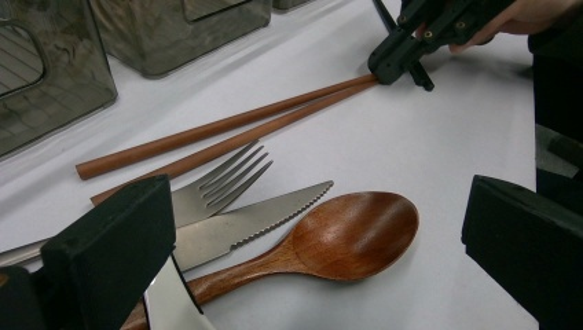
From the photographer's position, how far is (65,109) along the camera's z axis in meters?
0.164

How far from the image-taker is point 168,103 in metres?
0.197

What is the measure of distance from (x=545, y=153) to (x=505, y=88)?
1.223m

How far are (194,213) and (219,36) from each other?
163 mm

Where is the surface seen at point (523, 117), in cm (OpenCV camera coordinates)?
(21.0, -4.2, 26.6)

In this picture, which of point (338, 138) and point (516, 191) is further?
point (338, 138)

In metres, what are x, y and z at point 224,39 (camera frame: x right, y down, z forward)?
(-0.055, -0.106, 0.251)

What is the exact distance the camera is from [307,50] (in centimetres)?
27.9

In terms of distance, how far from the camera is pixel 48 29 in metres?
0.138

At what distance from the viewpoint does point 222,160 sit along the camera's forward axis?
174 millimetres

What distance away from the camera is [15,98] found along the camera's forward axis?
141 millimetres

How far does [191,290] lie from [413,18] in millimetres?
261

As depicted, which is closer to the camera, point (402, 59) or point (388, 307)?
point (388, 307)

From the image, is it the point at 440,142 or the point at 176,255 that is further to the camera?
the point at 440,142

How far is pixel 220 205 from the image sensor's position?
151 mm

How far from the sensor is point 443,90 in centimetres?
27.5

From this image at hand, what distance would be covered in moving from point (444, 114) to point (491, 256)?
0.656 ft

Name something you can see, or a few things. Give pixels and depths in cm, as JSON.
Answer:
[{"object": "wooden spoon", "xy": [344, 238], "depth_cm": 14.0}]
